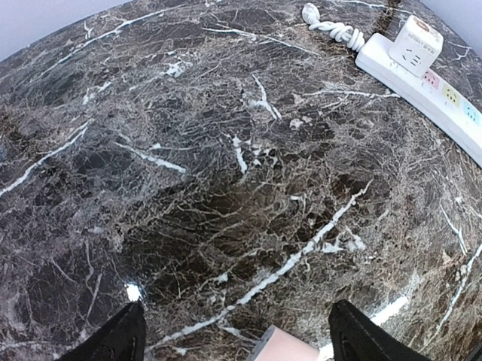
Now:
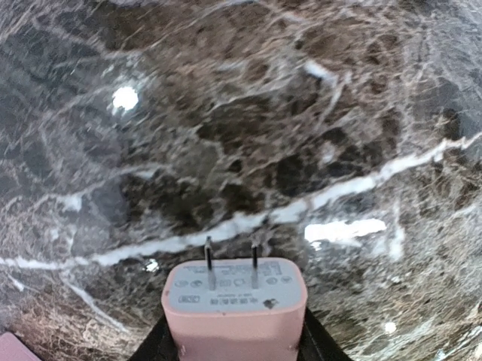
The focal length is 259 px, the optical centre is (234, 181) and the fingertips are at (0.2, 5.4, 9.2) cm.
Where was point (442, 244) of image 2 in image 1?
[383, 233]
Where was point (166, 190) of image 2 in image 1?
[263, 256]
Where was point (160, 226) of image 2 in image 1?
[265, 272]
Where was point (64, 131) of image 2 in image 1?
[212, 249]
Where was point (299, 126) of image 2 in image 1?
[297, 218]
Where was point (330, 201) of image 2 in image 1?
[321, 237]
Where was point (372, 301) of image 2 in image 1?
[368, 272]
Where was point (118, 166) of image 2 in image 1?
[241, 254]
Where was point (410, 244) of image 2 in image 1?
[365, 240]
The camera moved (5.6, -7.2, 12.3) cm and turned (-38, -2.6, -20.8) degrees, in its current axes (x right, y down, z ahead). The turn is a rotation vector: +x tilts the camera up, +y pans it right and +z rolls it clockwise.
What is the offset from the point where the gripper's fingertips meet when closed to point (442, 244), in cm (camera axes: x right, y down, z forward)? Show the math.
Match in image 1: (383, 233)
Lens distortion: too large to triangulate
Depth by eye ~ 8.9 cm
Right of the camera ~ 9.4 cm
Down from the camera ~ 2.9 cm
Offset = (right, down, depth) - fingertips = (9.4, 2.9, 8.9) - (0.2, 5.4, 9.2) = (9.2, -2.5, -0.3) cm
Would the fingertips close on that exact spot? no
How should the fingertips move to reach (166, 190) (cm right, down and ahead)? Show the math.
Match in image 1: (263, 256)
Lens distortion: small
Without the rotation = (263, 256) rotated by (38, 2.6, 20.8) degrees = (279, 89)
Shift in x = 279 - 166 = 113 px
Pixels from centre = 279 - 234 = 45 px
Depth = (focal length * move right - pixels from centre * move ahead) / shift = (259 * 5.6 - 45 * 12.3) / 113 = (1450.4 - 553.5) / 113 = 896.9 / 113 = 7.9 cm
Right of the camera = (x - centre x) * depth / focal length = (166 - 234) * 7.9 / 259 = -2.1 cm
Down from the camera = (y - centre y) * depth / focal length = (190 - 181) * 7.9 / 259 = 0.3 cm
Offset = (right, down, depth) - fingertips = (-2.1, 0.3, 7.9) - (0.2, 5.4, 9.2) = (-2.3, -5.1, -1.3) cm
Would the fingertips close on that exact spot? no
